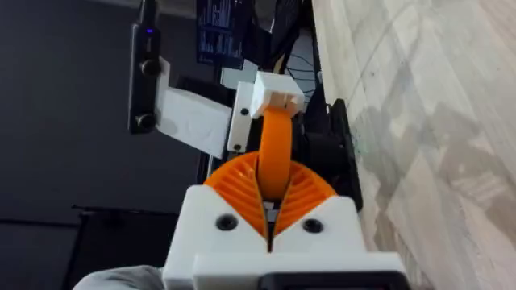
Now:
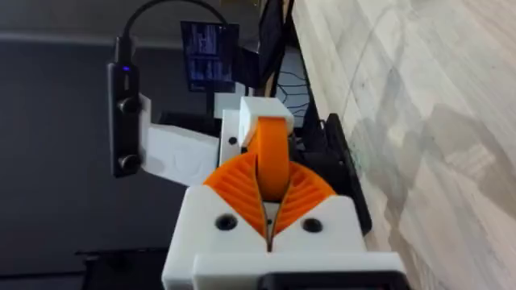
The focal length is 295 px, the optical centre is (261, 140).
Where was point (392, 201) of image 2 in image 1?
[384, 187]
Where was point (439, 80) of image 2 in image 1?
[446, 77]
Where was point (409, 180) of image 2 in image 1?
[402, 168]
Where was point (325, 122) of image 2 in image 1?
[331, 106]
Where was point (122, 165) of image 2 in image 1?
[138, 123]
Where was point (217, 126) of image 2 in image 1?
[230, 96]
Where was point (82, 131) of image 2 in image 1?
[87, 90]
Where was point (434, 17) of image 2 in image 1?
[451, 15]
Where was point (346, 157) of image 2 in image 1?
[347, 141]
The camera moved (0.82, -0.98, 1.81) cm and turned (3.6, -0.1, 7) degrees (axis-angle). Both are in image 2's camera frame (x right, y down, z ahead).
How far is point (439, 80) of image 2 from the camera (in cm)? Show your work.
In image 1: (446, 77)
Lens distortion: small
With the camera's turn undone = (446, 77) rotated by (-3.6, 0.1, -7) degrees = (436, 74)
Parallax in y = 74 - 80 = -6 px, too small to triangulate
Depth by eye: about 26.6 cm
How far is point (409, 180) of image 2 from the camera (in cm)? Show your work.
In image 1: (402, 168)
Lens distortion: small
With the camera's turn undone = (402, 168) rotated by (-3.6, 0.1, -7) degrees = (407, 169)
Parallax in y = 169 - 180 = -11 px
Pixels from centre = 169 - 140 = 29 px
Depth = (focal length * move down - pixels from centre * move ahead) / parallax = (295 * (-0.98) - 29 * 1.81) / (-11) = (-289.1 - 52.49) / (-11) = -341.59 / (-11) = 31.1 cm
